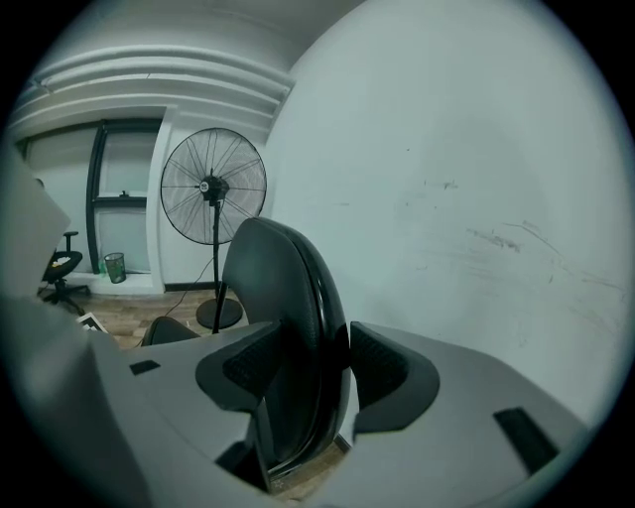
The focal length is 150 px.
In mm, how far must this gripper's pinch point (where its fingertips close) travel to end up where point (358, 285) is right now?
323

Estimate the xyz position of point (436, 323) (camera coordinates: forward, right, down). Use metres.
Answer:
(0.238, 0.237, 0.144)

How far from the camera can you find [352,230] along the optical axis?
1.390 ft

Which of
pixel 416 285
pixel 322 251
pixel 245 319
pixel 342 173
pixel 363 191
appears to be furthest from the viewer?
pixel 245 319

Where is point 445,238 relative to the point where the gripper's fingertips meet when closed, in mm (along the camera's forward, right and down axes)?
(127, 250, -79)

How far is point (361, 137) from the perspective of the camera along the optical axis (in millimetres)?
385

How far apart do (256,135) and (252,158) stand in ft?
2.400

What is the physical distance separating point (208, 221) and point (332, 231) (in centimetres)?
92.7

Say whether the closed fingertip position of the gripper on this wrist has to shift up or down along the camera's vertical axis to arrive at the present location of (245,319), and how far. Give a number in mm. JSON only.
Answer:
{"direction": "down", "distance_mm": 536}

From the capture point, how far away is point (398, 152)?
0.984 ft

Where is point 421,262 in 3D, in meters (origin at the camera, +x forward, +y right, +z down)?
(0.273, 0.212, 0.021)

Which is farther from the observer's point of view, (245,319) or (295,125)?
(245,319)

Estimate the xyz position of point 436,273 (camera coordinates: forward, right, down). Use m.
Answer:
(0.247, 0.231, 0.041)

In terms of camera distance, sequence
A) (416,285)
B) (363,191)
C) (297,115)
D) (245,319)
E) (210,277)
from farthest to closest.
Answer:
(210,277)
(245,319)
(297,115)
(363,191)
(416,285)

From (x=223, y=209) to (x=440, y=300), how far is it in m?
1.193

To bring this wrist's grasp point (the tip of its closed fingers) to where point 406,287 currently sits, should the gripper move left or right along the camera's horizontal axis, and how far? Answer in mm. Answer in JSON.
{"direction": "right", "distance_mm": 200}

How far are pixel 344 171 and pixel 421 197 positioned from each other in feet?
0.869

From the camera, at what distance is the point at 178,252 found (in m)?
1.121

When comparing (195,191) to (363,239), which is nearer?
(363,239)

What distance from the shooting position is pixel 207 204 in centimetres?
87.1

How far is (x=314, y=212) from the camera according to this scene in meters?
0.580

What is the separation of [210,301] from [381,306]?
57.72 inches

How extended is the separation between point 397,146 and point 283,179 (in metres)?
0.704

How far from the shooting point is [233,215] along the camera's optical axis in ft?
3.088

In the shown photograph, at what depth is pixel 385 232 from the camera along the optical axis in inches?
13.43

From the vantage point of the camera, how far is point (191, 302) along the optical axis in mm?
1146

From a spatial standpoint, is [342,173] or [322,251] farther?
[322,251]
